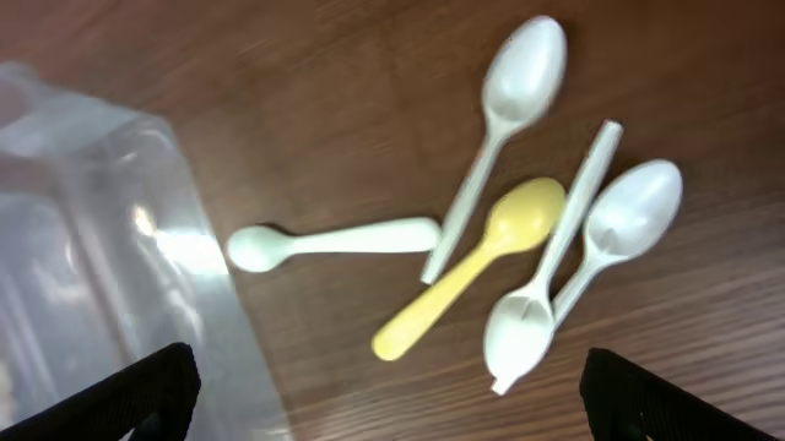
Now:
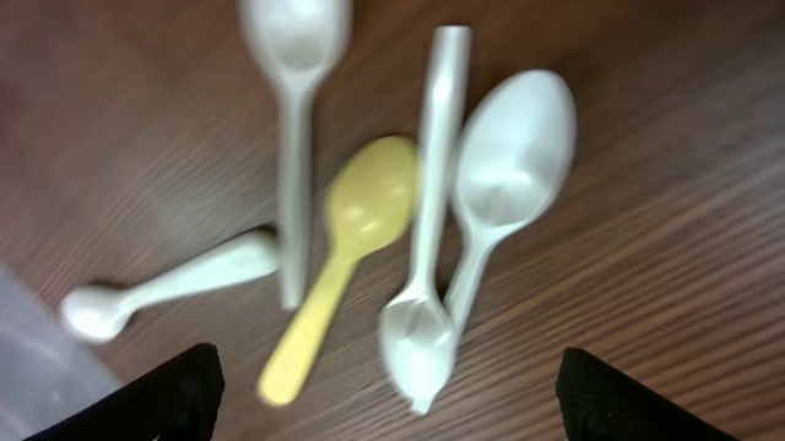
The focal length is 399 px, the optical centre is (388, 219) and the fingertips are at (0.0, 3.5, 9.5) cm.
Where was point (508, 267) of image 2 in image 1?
[605, 288]
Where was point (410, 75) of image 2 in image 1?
[576, 145]
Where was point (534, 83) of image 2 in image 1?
[663, 169]
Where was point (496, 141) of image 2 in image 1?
[624, 201]
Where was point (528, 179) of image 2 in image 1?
[637, 230]
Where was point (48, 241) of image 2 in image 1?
[245, 185]
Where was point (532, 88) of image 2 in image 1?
[660, 173]
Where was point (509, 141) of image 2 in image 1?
[634, 203]
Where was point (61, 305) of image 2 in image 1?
[231, 236]
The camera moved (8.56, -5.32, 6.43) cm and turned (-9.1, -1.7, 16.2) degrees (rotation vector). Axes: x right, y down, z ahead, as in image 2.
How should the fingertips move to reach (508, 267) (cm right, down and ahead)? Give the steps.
In image 1: (605, 288)
Lens distortion: small
Corrected for the turn = (605, 288) rotated by (9.1, 1.7, -16.2) degrees = (622, 160)
Parallax in x = 622 - 508 = 114 px
Pixels from centre = 622 - 388 = 234 px
Depth = (focal length * move right - pixels from centre * move ahead) / parallax = (399 * 8.56 - 234 * 6.43) / 114 = (3415.44 - 1504.62) / 114 = 1910.82 / 114 = 16.8 cm
Right of the camera = (x - centre x) * depth / focal length = (508 - 388) * 16.8 / 399 = 5.1 cm
Down from the camera = (y - centre y) * depth / focal length = (267 - 219) * 16.8 / 399 = 2.0 cm
Offset = (right, down, depth) - fingertips = (5.1, 2.0, 16.8) - (0.0, 3.5, 9.5) = (5.1, -1.5, 7.3) cm
Between the fingers? no
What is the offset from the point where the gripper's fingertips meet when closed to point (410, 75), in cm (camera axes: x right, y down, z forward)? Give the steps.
In image 1: (576, 145)
Lens distortion: small
Corrected for the turn = (576, 145) rotated by (9.1, 1.7, -16.2) degrees = (562, 20)
Parallax in x = 562 - 410 = 152 px
Pixels from centre = 562 - 388 = 174 px
Depth = (focal length * move right - pixels from centre * move ahead) / parallax = (399 * 8.56 - 174 * 6.43) / 152 = (3415.44 - 1118.82) / 152 = 2296.62 / 152 = 15.1 cm
Right of the camera = (x - centre x) * depth / focal length = (410 - 388) * 15.1 / 399 = 0.8 cm
Down from the camera = (y - centre y) * depth / focal length = (75 - 219) * 15.1 / 399 = -5.4 cm
Offset = (right, down, depth) - fingertips = (0.8, -5.4, 15.1) - (0.0, 3.5, 9.5) = (0.8, -8.9, 5.6) cm
Between the fingers? no
